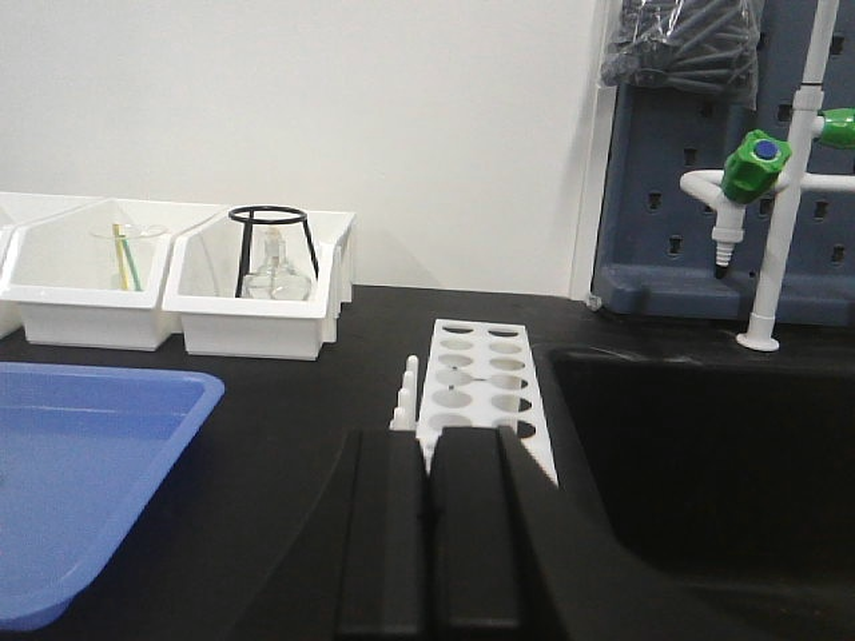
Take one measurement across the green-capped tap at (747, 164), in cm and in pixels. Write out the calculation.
Real size ≈ 3.8 cm
Endpoints: (730, 155), (775, 180)
Size in the image = sqrt((775 - 730)^2 + (180 - 155)^2) = 51 px
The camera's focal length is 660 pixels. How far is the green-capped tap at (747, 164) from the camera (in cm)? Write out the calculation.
Depth = focal length * real size / size in the image = 660 * 3.8 / 51 = 49.2 cm
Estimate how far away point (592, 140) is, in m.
0.84
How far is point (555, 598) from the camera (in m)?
0.07
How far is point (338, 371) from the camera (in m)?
0.64
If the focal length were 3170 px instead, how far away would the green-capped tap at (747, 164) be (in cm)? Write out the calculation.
Depth = focal length * real size / size in the image = 3170 * 3.8 / 51 = 236.2 cm
